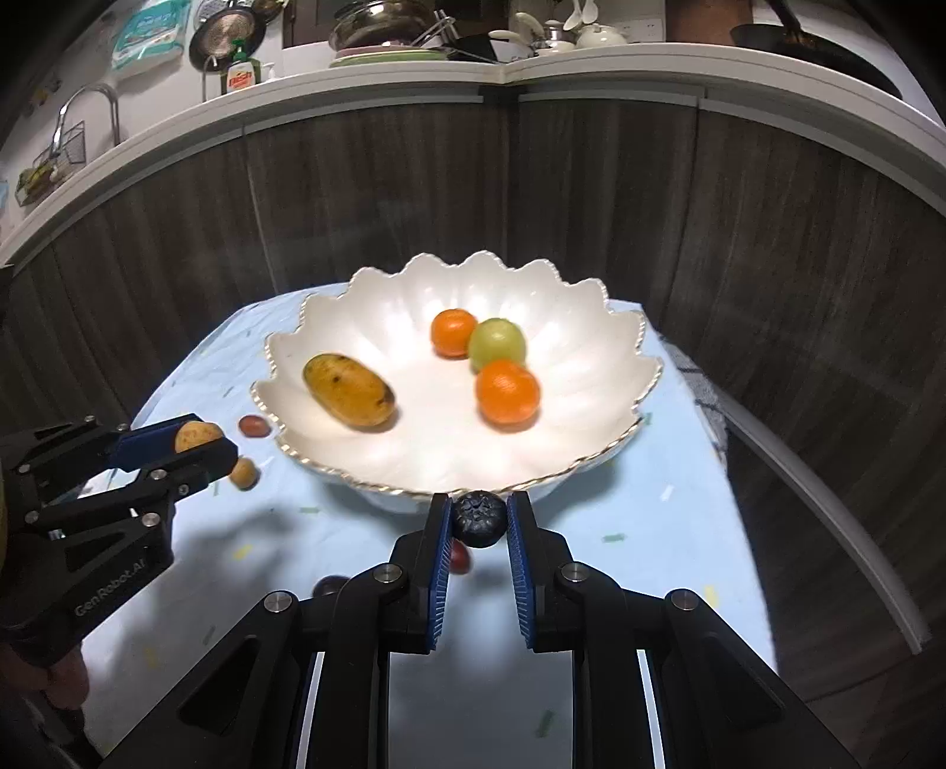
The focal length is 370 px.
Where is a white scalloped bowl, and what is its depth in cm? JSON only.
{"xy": [589, 367], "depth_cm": 28.2}
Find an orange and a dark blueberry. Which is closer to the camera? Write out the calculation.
Orange: pixel (507, 391), depth ≈ 23.8 cm
Dark blueberry: pixel (480, 522), depth ≈ 11.2 cm
Depths: 11.2 < 23.8
Closer: dark blueberry
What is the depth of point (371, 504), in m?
0.221
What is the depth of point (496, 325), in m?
0.278
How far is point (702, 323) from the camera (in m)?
0.358
